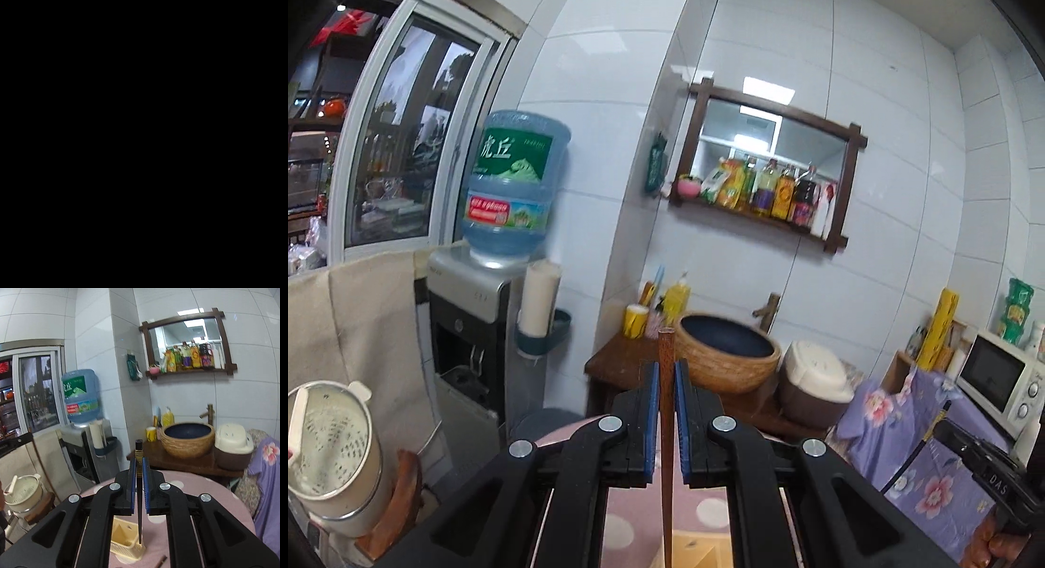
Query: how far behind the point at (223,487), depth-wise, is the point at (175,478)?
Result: 15.2 centimeters.
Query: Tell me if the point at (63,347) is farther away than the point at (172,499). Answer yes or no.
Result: Yes.
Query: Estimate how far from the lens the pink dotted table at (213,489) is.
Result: 49.1 centimeters.
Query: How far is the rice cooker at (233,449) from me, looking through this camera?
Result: 52.0 centimeters.
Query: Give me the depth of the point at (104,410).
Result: 102.2 centimeters.
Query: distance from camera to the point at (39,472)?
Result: 79.2 centimeters.
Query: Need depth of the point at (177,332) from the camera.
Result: 87.5 centimeters.
